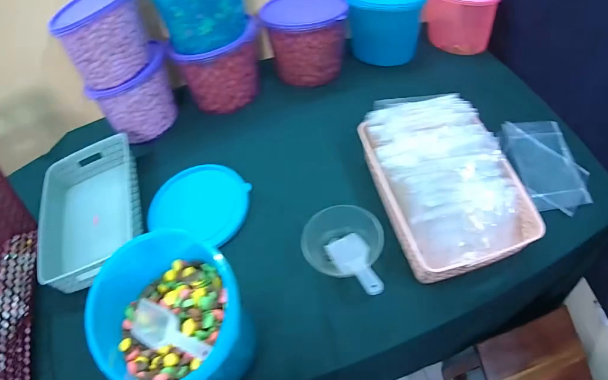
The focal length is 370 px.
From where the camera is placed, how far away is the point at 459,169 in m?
0.563

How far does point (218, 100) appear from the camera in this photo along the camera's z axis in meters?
0.807

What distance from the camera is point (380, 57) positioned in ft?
2.814

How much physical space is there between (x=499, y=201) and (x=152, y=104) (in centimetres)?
72.2

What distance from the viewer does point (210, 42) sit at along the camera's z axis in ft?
2.240

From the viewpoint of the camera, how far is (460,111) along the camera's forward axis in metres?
0.617

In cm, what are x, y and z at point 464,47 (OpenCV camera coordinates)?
(41.2, -38.0, 84.0)

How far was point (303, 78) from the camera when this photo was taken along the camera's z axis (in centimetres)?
84.1

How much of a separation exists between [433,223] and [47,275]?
68.9 cm

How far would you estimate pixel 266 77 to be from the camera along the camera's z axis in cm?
90.4

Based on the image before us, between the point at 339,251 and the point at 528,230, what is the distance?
31.9cm

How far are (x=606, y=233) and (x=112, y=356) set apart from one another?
38.35 inches

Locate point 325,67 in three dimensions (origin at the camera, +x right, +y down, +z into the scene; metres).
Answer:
(0.046, -0.288, 0.825)

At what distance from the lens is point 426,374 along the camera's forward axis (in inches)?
42.96

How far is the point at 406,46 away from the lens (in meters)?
0.841

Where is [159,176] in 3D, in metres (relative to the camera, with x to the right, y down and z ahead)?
(-0.348, -0.034, 0.832)
